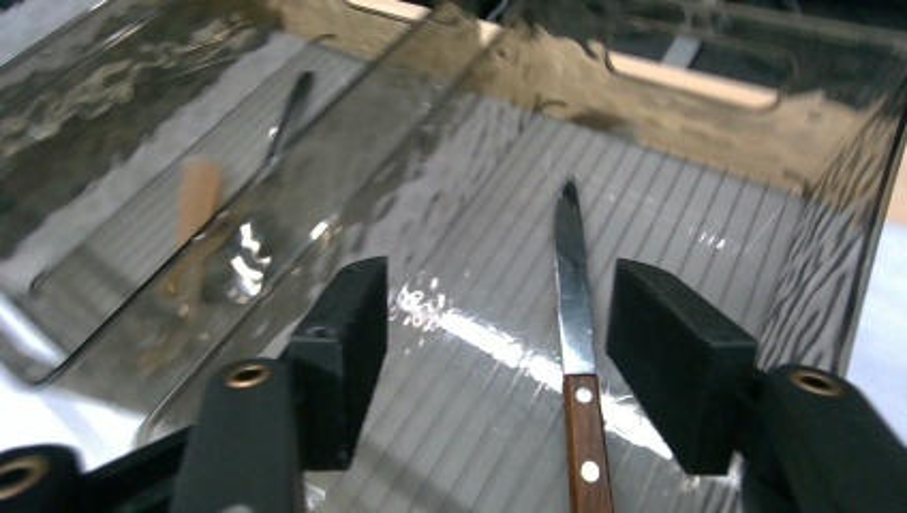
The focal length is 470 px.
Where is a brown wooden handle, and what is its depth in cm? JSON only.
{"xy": [587, 454], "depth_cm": 17.1}
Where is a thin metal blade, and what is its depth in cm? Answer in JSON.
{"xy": [574, 308], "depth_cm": 21.0}
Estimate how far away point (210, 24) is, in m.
0.319
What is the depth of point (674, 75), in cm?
23.2
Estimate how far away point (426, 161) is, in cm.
19.9
